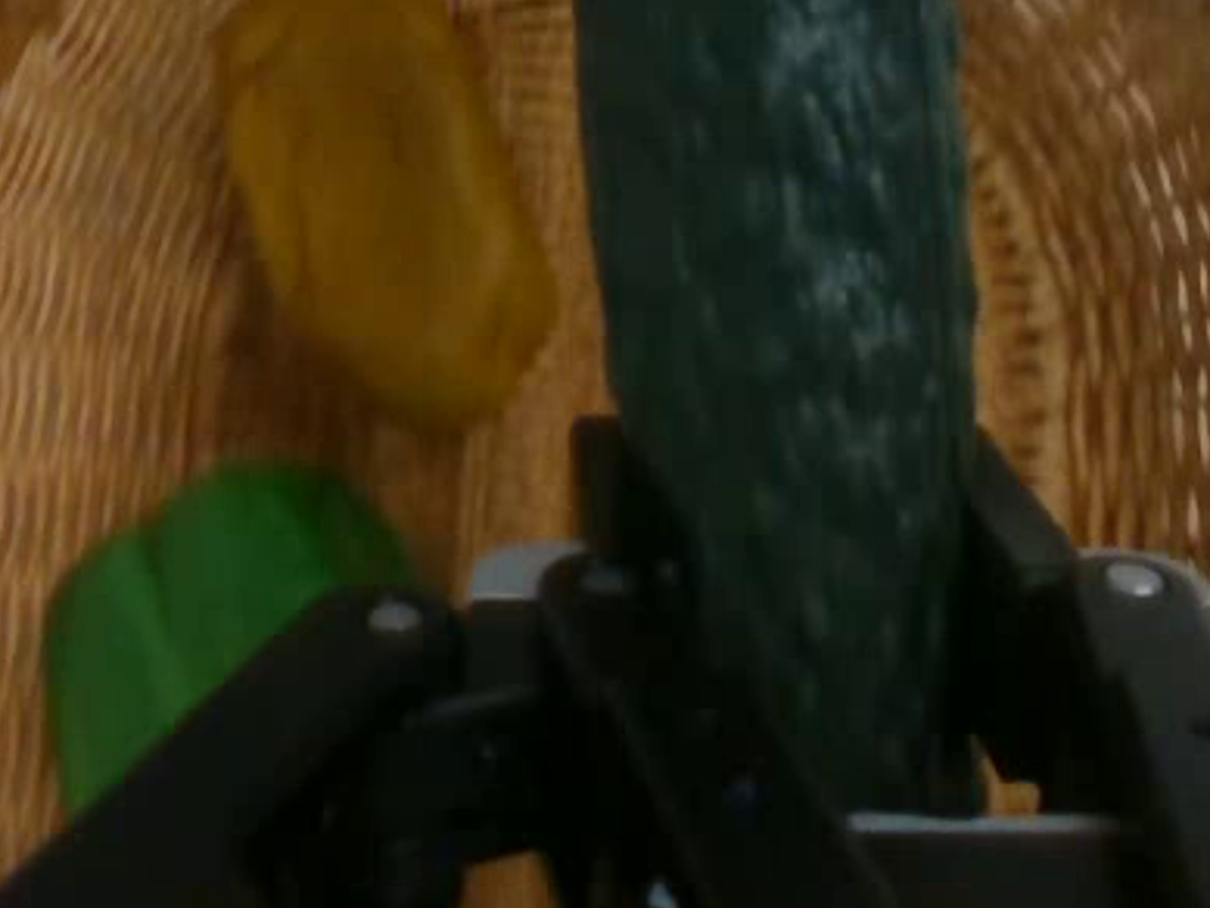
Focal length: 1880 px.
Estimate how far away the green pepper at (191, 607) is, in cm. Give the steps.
True span ≈ 6.5 cm
Endpoints: (48, 708), (357, 492)
Apparent span = √((357 - 48)² + (708 - 492)²) = 377 px
Depth = focal length · true span / apparent span = 1880 · 6.5 / 377 = 32.4 cm
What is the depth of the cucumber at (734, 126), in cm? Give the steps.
True span ≈ 2.8 cm
Endpoints: (587, 144), (955, 99)
Apparent span = √((955 - 587)² + (144 - 99)²) = 371 px
Depth = focal length · true span / apparent span = 1880 · 2.8 / 371 = 14.2 cm
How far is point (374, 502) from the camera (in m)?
0.37
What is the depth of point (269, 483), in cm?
33.1
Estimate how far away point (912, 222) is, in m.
0.14
